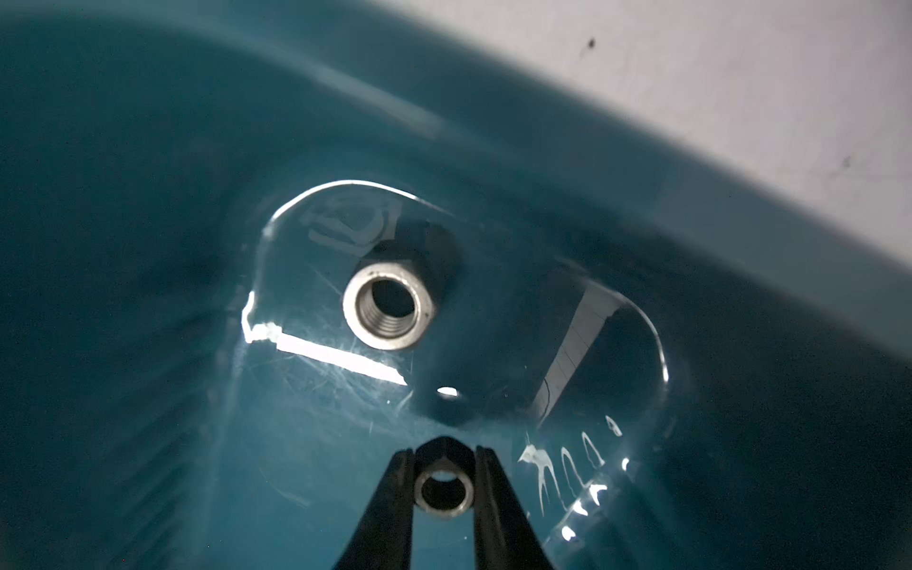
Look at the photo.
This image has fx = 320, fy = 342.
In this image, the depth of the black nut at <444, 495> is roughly 88 mm.
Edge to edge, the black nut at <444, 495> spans 15 mm.
